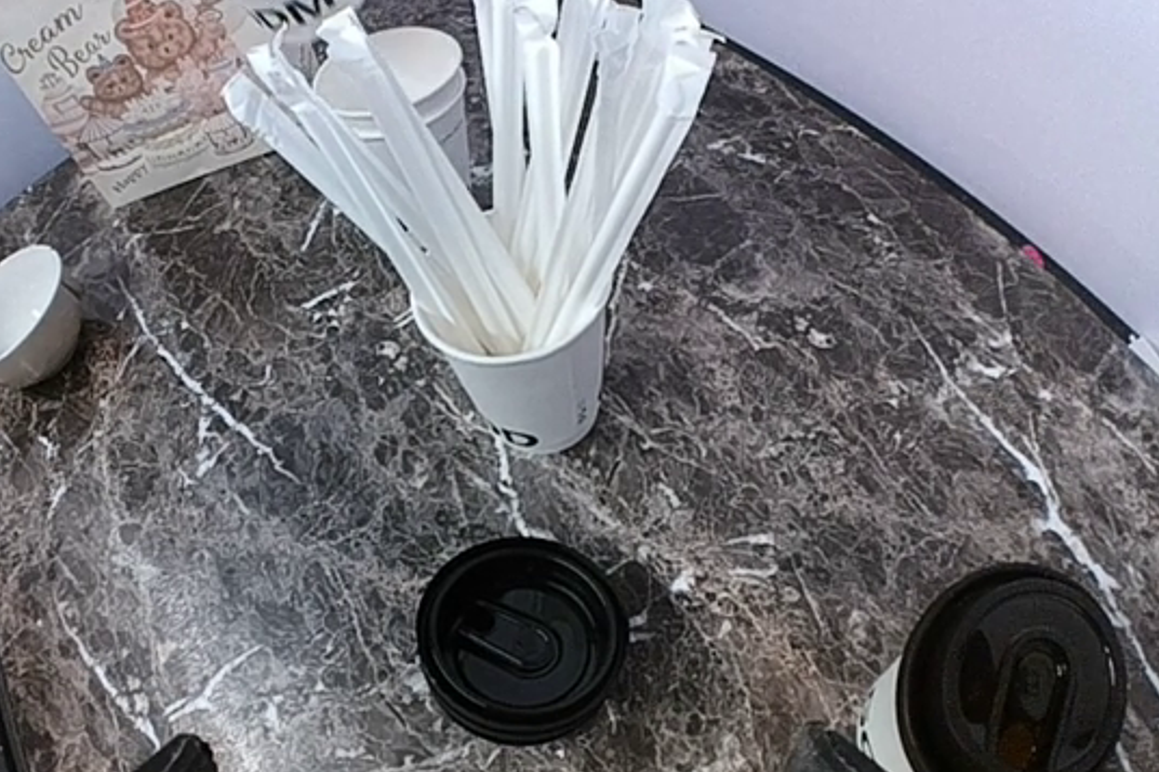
Query: If the low white bowl near (40, 321) were picked up and set down at the cup, which way would it have moved across the image: left or right?
Result: Right.
Query: Does the lid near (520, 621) have a width larger than 40 millimeters?
Result: Yes.
Query: which way does the cup move in the image to get to the lid, up or down?
Result: Down.
Query: Given the lid, is the low white bowl near (40, 321) left or right of it in the image?
Result: Left.
Query: In the wrist camera image, does the paper bag near (122, 40) need to be moved right or left to be at the lid?
Result: Right.
Query: To head to the paper bag near (122, 40), should the lid move down or up in the image?
Result: Up.
Query: In the image, to move the paper bag near (122, 40) to the low white bowl near (40, 321), is the direction down or up?
Result: Down.
